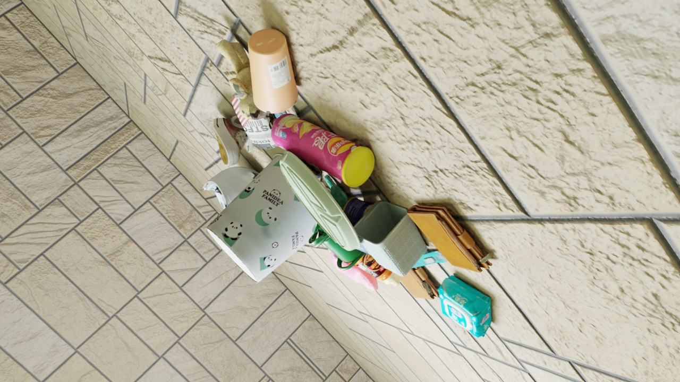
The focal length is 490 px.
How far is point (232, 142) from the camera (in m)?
1.188
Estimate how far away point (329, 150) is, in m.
0.839
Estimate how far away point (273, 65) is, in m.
0.751
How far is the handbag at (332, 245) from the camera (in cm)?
107.6
